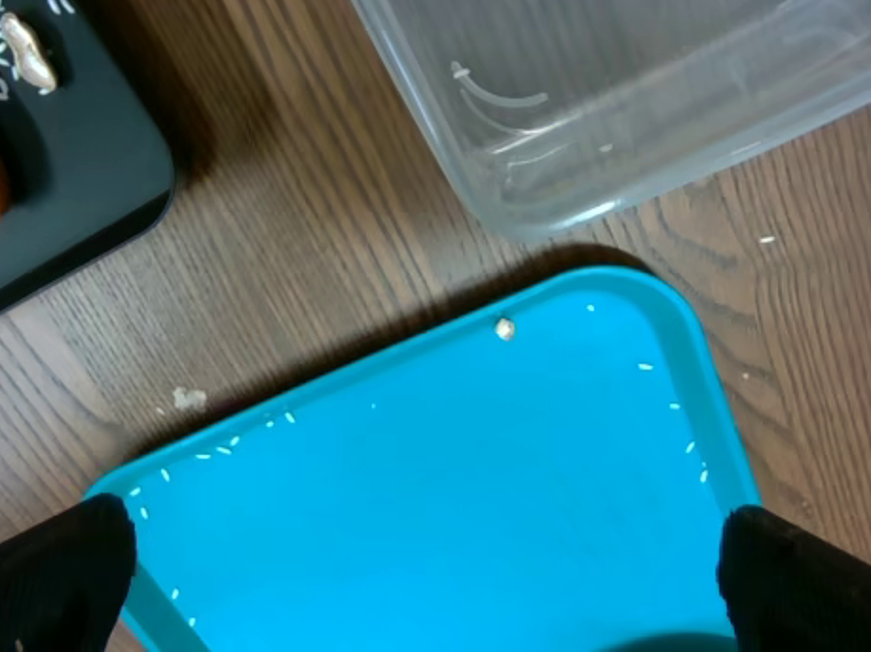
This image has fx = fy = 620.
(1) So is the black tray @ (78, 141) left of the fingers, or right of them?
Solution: Left
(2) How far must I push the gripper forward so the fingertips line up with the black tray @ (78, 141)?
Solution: Around 0.173 m
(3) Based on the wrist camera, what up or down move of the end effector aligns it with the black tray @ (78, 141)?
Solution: Up 0.027 m
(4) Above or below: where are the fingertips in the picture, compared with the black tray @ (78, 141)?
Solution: Below
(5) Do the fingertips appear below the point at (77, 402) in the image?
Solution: Yes
